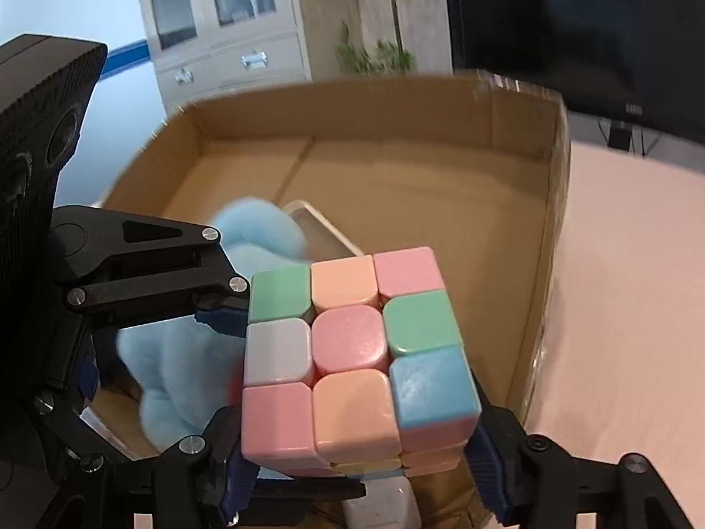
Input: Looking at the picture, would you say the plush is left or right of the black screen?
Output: left
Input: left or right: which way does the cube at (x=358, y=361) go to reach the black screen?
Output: right
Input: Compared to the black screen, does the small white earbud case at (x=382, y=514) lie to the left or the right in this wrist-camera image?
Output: left
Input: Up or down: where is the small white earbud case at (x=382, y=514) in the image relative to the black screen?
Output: down
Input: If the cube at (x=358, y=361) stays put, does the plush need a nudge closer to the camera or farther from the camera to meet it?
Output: closer
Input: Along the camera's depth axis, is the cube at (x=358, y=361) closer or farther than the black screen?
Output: closer
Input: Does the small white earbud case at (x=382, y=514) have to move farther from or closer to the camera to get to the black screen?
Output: farther
